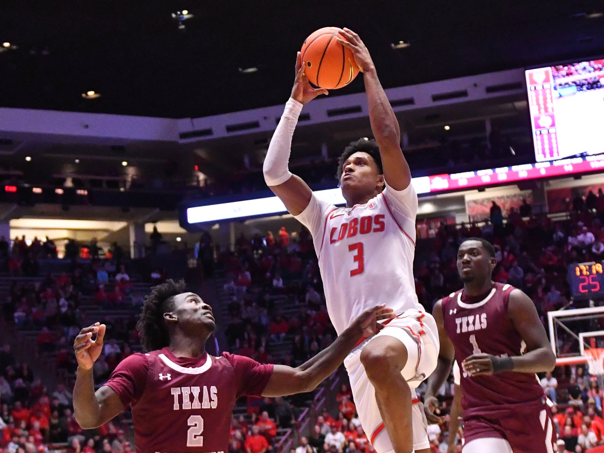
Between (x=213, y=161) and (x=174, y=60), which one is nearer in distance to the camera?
(x=174, y=60)

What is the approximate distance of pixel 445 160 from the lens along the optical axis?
2725 centimetres

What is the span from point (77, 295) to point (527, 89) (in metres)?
13.1

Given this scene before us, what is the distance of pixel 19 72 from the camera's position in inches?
995

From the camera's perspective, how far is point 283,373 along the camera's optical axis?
195 inches

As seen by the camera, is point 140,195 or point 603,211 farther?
point 140,195

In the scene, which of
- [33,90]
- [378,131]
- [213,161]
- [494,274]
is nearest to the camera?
[378,131]

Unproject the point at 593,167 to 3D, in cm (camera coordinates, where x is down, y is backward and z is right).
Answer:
(-153, -2376, 761)

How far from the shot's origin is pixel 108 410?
4353 mm

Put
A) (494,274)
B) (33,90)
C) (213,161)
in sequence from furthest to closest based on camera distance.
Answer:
(213,161) > (33,90) > (494,274)

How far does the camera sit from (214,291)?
27.4m

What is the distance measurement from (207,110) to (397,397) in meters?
25.5

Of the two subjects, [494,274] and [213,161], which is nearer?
[494,274]

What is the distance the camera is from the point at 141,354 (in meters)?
4.81

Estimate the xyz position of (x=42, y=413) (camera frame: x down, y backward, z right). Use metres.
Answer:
(3.74, -18.69, -5.18)

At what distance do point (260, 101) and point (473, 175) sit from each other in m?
7.27

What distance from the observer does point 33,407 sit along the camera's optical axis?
1933 cm

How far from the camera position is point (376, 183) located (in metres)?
5.70

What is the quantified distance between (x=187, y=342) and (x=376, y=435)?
123 cm

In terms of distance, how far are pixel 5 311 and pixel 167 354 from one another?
2061 cm

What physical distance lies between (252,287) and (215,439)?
2157cm

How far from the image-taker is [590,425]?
49.2ft

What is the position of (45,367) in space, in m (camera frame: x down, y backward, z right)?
(3.41, -22.57, -6.20)
